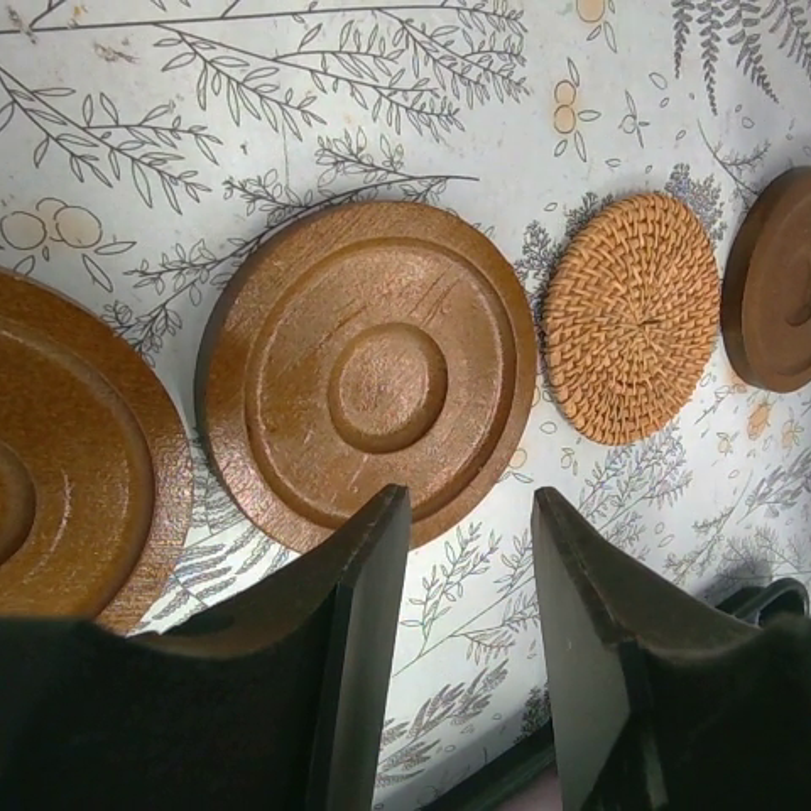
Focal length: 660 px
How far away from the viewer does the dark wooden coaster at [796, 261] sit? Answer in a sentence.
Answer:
Along the camera's viewing axis, the dark wooden coaster at [796, 261] is 12.3 inches out.
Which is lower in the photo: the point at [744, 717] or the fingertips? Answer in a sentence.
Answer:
In the photo, the point at [744, 717] appears lower than the fingertips.
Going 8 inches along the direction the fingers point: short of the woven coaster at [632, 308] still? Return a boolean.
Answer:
False
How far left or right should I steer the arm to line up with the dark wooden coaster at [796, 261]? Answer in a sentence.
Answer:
Lining my fingers up with the dark wooden coaster at [796, 261] takes a sideways move of 6.1 inches to the right.
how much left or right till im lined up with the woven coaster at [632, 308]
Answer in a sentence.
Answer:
Taken left-right from the claw, the woven coaster at [632, 308] is located 2.4 inches to the right.
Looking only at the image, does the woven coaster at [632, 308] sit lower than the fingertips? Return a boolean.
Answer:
False.
